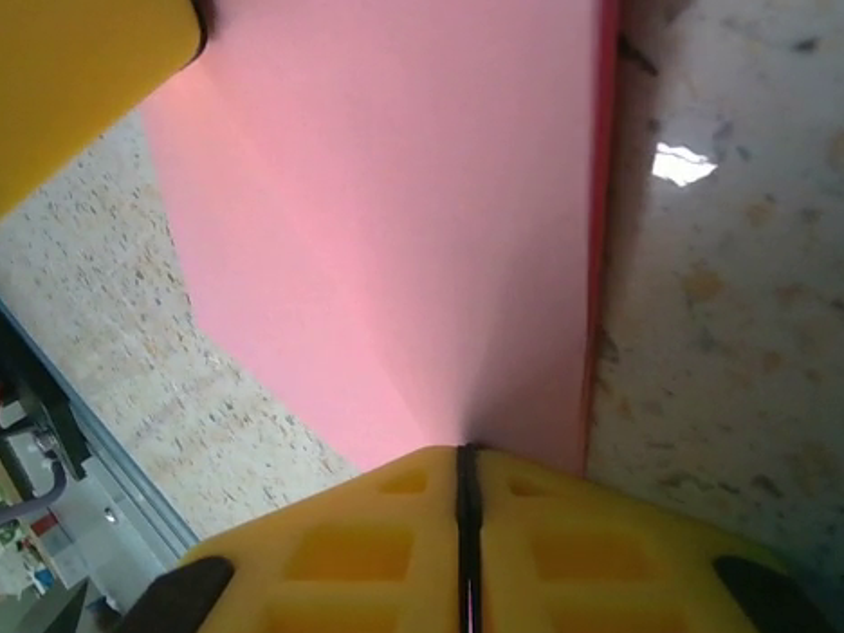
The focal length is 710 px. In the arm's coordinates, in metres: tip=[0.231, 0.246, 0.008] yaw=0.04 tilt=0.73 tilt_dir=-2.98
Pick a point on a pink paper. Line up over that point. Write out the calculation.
Pink paper: pixel (376, 150)
Going straight down, the gripper lands at: (477, 476)
Gap right in the image: about -0.011 m
Gap up in the image: about 0.044 m
Image right, in the arm's axes = (cos(yaw), sin(yaw)) = (cos(0.04), sin(0.04)) = (0.999, 0.040)
Image up, in the arm's axes = (-sin(yaw), cos(yaw)) = (-0.040, 0.999)
Move = gap right * image right + gap up * image up = -0.011 * (0.999, 0.040) + 0.044 * (-0.040, 0.999) = (-0.013, 0.044) m
Goal = tip + move = (0.231, 0.246) + (-0.013, 0.044) = (0.218, 0.290) m
Length of the move = sqrt((-0.013)^2 + 0.044^2) = 0.046 m
Lined up to begin with (within 0.02 m)? 0.046 >= 0.02, so no
